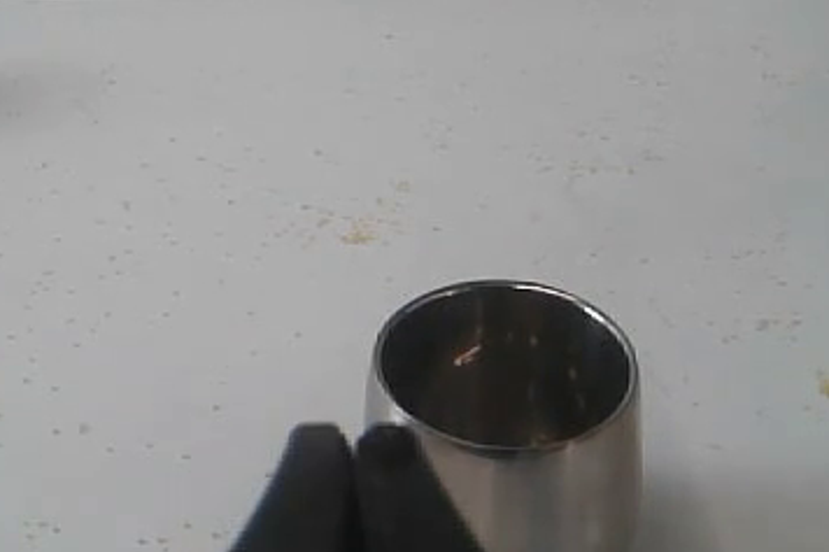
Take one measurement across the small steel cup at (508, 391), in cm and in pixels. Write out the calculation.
Real size ≈ 8.3 cm
Edges: (426, 296), (632, 534)
Size in pixels = √((632 - 426)² + (534 - 296)²) = 315 px
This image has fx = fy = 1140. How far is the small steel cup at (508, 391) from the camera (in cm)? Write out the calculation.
Distance = focal length × real size / size in pixels = 1140 × 8.3 / 315 = 30.0 cm
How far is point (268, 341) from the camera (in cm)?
41.4
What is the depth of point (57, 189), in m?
0.517
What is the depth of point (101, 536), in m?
0.340
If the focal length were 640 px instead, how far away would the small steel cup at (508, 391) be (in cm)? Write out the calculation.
Distance = focal length × real size / size in pixels = 640 × 8.3 / 315 = 16.9 cm
